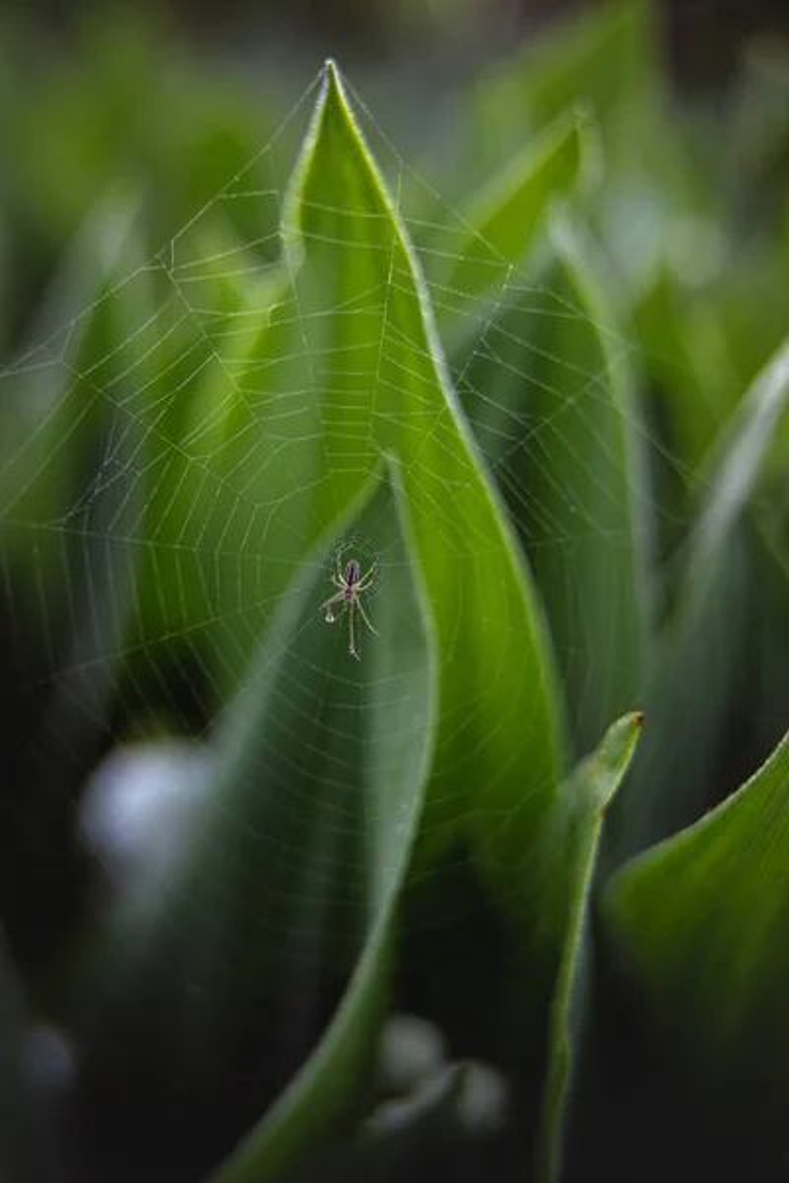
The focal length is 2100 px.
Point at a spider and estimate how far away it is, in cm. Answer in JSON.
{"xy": [350, 598], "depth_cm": 27.6}
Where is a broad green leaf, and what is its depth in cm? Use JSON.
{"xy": [434, 493], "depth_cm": 25.5}
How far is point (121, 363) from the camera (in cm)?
30.6
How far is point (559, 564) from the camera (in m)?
0.285
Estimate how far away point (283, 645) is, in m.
0.257
